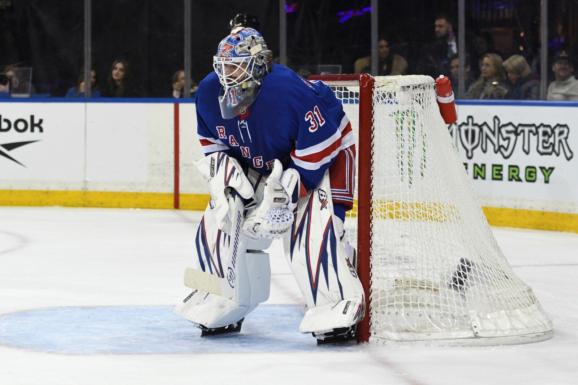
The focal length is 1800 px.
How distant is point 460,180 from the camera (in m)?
6.80

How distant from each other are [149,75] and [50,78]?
0.83m

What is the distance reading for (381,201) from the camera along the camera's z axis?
6.65m

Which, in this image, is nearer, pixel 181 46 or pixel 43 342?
pixel 43 342

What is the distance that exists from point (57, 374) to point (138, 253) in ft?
15.8

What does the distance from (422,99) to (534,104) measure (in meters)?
5.46

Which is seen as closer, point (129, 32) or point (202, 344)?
point (202, 344)

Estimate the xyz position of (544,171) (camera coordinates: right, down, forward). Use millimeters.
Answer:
(1688, -139, 11875)

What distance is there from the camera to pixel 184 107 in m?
14.0

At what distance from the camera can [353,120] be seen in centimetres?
799

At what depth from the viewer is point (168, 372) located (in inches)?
208

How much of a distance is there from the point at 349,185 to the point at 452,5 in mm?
7310

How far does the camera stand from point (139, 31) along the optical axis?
1462 cm

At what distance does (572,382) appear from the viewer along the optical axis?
5.14m

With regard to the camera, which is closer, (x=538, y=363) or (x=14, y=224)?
(x=538, y=363)

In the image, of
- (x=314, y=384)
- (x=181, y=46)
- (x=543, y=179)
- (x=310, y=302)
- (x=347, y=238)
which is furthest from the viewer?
(x=181, y=46)

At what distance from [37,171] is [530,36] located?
4.22m

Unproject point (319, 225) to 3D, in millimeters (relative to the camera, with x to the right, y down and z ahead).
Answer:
(98, 108, 5859)

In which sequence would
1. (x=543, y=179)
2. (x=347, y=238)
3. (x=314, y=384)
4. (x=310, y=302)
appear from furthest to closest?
(x=543, y=179), (x=347, y=238), (x=310, y=302), (x=314, y=384)

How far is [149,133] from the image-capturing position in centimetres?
1419

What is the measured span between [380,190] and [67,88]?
8286 mm

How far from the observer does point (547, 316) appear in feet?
20.9

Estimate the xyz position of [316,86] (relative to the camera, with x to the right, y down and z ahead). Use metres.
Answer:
(0.09, -0.35, 5.98)
